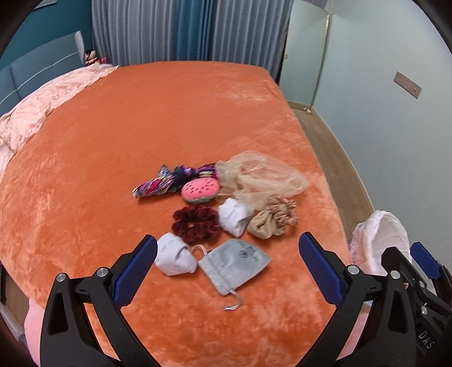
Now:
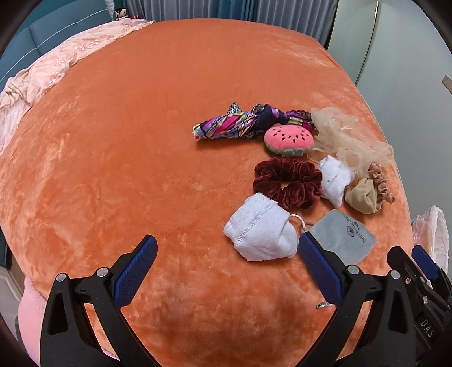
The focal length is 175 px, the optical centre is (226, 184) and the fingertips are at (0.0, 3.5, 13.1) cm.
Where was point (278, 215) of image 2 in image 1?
[177, 246]
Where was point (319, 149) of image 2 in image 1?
[223, 193]
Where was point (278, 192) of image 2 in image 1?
[185, 231]
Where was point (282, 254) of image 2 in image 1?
[183, 270]
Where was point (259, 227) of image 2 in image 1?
[165, 253]
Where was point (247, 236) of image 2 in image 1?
[160, 259]
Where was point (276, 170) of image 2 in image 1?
[185, 216]
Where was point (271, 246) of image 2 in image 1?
[173, 265]
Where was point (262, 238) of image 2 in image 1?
[167, 259]
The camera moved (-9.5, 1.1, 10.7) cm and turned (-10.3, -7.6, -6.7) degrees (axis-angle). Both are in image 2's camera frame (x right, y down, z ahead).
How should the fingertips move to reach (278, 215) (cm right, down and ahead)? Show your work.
Match in image 1: (177, 246)
Lens distortion: too large to triangulate
Estimated depth ~ 15.0 cm
Right of the camera ~ 4.7 cm
Down from the camera ~ 2.8 cm
From the fingertips = (right, down, depth) - fingertips = (4.7, 2.8, 15.0) - (0.0, 3.5, 13.1) = (4.7, -0.7, 1.9) cm
If I closed now, would that point be between the fingertips? no
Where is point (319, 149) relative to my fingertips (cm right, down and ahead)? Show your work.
Match in image 1: (223, 193)
Lens distortion: too large to triangulate
Estimated depth ~ 22.4 cm
Right of the camera ~ 13.6 cm
Down from the camera ~ -5.1 cm
From the fingertips = (right, down, depth) - fingertips = (13.6, -5.1, 22.4) - (0.0, 3.5, 13.1) = (13.6, -8.6, 9.3) cm
If I closed now, would that point be between the fingertips? no
